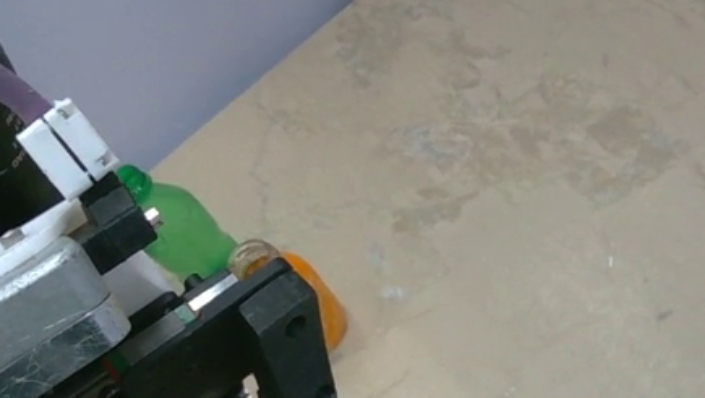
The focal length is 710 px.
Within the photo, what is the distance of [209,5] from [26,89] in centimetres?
62.5

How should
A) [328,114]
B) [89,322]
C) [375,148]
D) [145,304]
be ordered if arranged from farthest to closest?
[328,114] → [375,148] → [145,304] → [89,322]

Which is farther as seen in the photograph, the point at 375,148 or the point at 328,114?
the point at 328,114

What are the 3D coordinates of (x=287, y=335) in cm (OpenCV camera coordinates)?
(-1.9, 4.0, 20.5)

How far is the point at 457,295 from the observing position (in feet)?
1.81

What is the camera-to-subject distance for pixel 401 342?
0.55 meters

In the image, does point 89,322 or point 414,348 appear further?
point 414,348

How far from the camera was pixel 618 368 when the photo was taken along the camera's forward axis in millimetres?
481

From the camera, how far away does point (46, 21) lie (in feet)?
2.14

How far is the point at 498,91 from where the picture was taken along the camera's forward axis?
2.159ft

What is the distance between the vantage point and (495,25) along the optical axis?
707mm

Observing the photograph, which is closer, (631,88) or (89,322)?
(89,322)

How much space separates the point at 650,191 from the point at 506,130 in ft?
0.43

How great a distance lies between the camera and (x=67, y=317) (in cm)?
13.7

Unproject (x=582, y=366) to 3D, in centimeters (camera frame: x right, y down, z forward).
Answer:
(15.3, 11.4, 48.9)

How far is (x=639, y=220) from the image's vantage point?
0.54 meters

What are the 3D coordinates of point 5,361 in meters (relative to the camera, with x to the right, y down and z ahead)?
(-0.070, 0.033, 0.132)

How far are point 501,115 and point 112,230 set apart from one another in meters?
0.53

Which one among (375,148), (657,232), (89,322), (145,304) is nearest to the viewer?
(89,322)

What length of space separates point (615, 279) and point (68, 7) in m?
0.53

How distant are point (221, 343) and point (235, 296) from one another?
0.02 m

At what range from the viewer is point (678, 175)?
0.55 m

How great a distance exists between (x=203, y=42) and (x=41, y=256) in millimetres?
652
